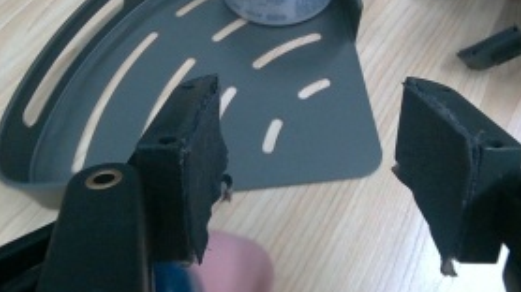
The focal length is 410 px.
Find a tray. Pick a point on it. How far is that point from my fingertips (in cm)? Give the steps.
Where the fingertips would meet: at (308, 122), depth ≈ 11.4 cm
Tray: at (152, 34), depth ≈ 31.3 cm
Ahead = object depth − fingertip depth = 31.3 − 11.4 = 19.9 cm
Right of the fingertips ≈ -10.3 cm
Down from the fingertips ≈ -5.5 cm
Distance = √(ahead² + right² + down²) = √(19.9² + (-10.3)² + (-5.5)²) = 23.1 cm
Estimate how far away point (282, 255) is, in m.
0.227
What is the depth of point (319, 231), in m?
0.233
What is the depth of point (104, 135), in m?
0.268
